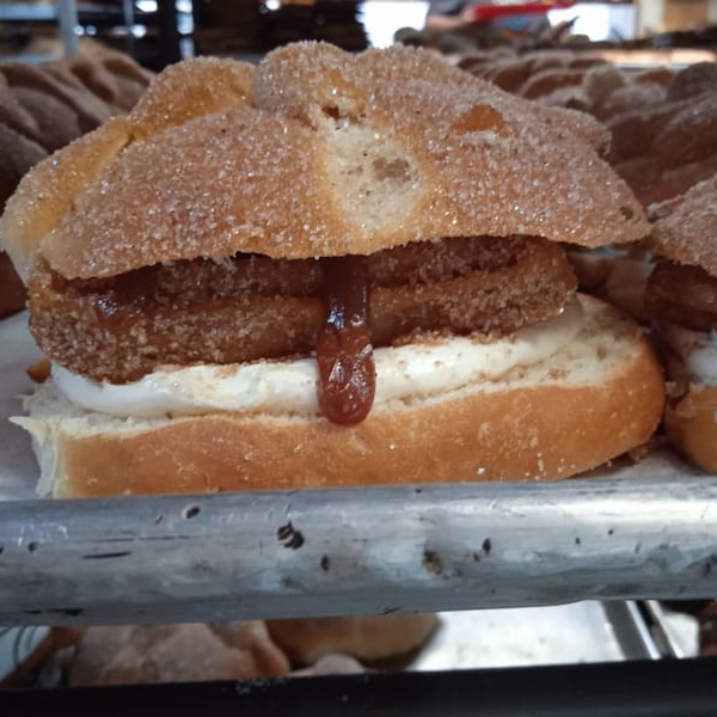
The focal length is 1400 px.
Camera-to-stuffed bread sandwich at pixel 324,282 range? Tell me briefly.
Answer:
Around 258 millimetres.
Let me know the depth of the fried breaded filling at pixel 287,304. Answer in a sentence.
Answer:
That's 257 millimetres.
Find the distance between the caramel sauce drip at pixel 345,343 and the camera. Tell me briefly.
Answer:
Estimated at 255 millimetres.
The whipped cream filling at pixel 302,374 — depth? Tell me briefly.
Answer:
254 millimetres or so.
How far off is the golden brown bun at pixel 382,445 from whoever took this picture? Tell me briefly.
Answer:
251 millimetres, roughly.
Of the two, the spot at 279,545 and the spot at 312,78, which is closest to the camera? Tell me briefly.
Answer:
the spot at 279,545
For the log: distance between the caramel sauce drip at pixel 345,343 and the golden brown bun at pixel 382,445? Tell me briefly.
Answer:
20 millimetres
